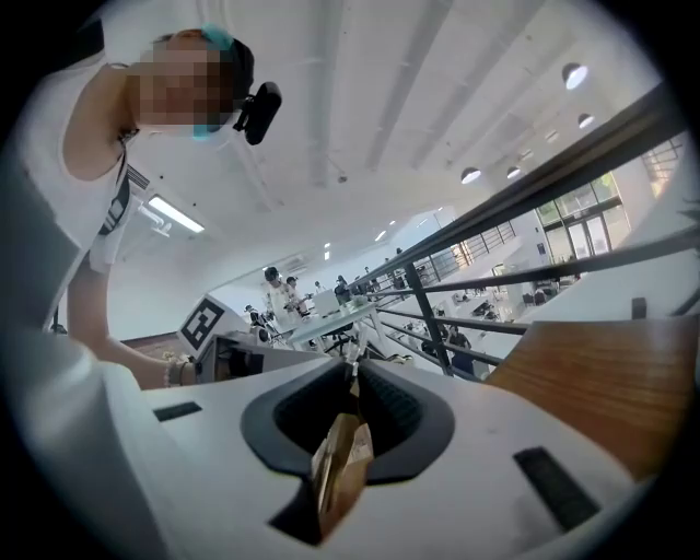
Relative to the camera, the spot at pixel (316,213) sits at a depth of 3.9 metres.
By my estimate, the spot at pixel (469,156) is 4.1 metres from the camera.
Of the spot at pixel (452,284) and the spot at pixel (368,196), the one sitting further away is the spot at pixel (368,196).
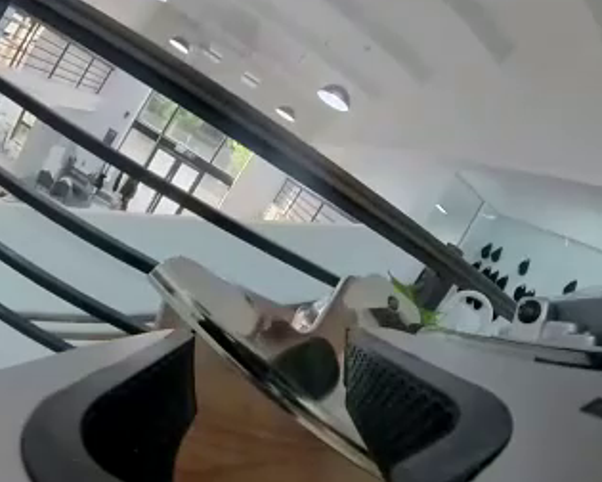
Relative to the camera, the spot at pixel (335,71) sits at a depth of 5.0 metres.
By my estimate, the spot at pixel (224,6) is 4.3 metres from the camera.
Of the spot at pixel (335,73) and the spot at pixel (257,241), the one sitting further away is the spot at pixel (335,73).
